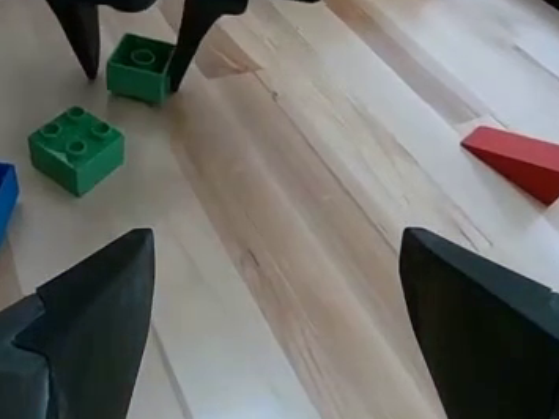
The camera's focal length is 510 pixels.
[request] The green block at (79, 145) narrower than 2 inches? (Y/N)
[reply] Y
[request] Moving the red block at (540, 164) horizontally to reach the green block at (79, 145): right or left?
[reply] left
